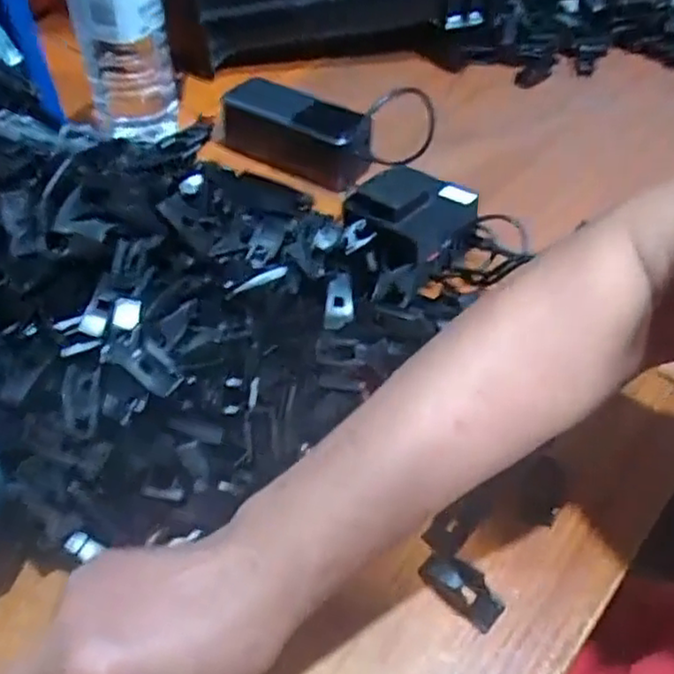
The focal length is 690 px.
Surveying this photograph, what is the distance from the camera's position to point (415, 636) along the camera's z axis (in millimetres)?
340

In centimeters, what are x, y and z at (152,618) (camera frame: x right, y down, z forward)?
(-6.8, 10.4, 25.8)

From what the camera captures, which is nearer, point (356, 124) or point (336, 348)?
point (336, 348)

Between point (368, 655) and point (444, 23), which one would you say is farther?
point (444, 23)

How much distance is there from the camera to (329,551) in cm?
27.9

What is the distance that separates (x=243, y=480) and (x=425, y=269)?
202 mm

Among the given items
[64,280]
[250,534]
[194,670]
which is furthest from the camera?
[64,280]

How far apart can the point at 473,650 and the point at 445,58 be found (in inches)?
25.42

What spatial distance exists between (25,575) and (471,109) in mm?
553

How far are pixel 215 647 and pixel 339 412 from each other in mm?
177

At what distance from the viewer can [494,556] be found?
36.5cm

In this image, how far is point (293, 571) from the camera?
27.6 cm

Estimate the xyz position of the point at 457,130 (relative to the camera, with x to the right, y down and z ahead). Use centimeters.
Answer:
(11.2, -19.3, 63.8)

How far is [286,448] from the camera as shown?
39.3cm

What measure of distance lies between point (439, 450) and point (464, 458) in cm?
1.2

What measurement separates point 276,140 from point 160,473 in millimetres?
327

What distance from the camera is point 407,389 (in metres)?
0.307

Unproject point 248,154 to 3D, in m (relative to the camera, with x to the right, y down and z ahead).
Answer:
(-0.079, -0.164, 0.615)

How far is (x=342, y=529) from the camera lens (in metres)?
0.281

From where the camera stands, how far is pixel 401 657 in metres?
0.333

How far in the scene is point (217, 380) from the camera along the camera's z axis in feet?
1.308

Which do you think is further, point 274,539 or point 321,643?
point 321,643

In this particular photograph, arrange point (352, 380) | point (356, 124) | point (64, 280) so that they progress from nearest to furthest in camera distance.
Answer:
1. point (64, 280)
2. point (352, 380)
3. point (356, 124)
